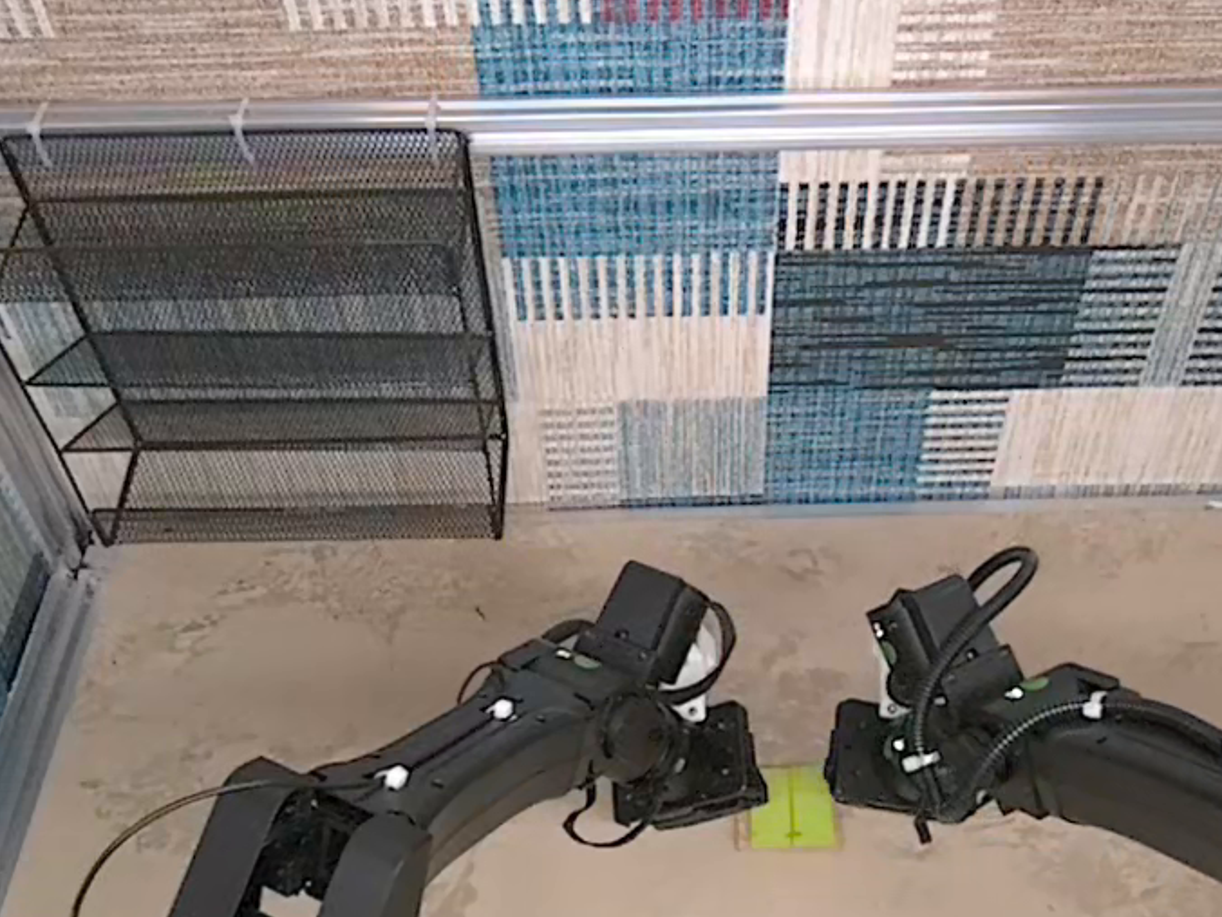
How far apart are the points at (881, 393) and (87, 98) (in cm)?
64.8
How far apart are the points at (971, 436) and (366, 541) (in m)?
0.548
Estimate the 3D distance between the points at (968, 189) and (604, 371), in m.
0.327
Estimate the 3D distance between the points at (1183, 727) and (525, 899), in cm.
50.8
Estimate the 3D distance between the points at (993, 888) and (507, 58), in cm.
67.9
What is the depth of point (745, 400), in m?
1.180
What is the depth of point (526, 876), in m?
1.004
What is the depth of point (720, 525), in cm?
123.3
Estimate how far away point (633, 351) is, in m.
1.143
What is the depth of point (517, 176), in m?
1.013
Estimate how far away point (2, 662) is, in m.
1.167
